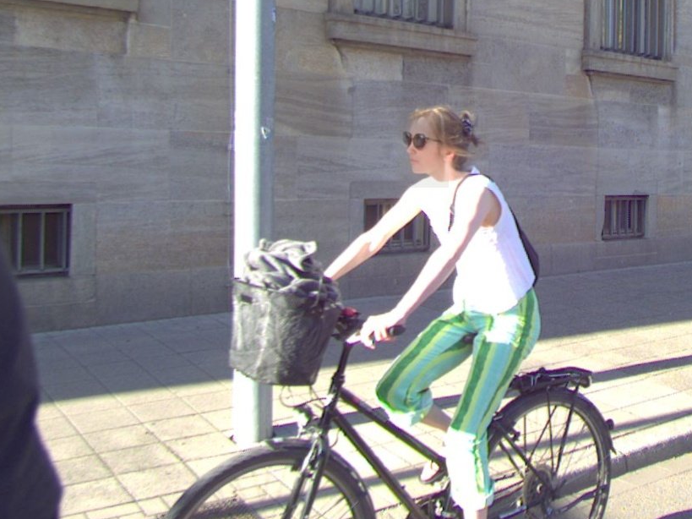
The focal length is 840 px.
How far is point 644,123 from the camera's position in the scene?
9908 mm

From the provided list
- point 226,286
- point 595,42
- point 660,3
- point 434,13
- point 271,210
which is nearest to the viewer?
point 271,210

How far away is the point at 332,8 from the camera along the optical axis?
7646 millimetres

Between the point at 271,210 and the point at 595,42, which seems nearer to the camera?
the point at 271,210

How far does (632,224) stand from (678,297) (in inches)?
94.1

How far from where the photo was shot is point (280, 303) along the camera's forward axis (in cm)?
759

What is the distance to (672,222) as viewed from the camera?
10.3 m

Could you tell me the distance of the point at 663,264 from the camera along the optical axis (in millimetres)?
9887

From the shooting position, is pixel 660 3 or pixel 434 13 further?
pixel 660 3

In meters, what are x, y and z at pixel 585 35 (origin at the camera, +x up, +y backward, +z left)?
(2.49, -9.25, -2.76)

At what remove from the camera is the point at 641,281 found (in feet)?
28.7

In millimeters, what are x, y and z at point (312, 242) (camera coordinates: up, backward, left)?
(54, -2632, 96)

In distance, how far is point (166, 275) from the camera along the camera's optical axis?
23.4 ft

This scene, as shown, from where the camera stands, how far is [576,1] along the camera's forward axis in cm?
912

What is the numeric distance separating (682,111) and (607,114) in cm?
146

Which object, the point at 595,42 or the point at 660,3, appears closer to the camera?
the point at 595,42

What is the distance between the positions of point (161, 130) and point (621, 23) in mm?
5850

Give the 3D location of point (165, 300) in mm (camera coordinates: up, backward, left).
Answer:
(-299, -7161, 1401)

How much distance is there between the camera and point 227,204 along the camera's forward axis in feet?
24.0

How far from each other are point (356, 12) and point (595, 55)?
3.12 m

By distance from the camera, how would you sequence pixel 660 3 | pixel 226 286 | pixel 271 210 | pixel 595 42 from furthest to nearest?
1. pixel 660 3
2. pixel 595 42
3. pixel 226 286
4. pixel 271 210

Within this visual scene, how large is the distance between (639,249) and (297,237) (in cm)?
826

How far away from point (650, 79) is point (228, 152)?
18.3 feet
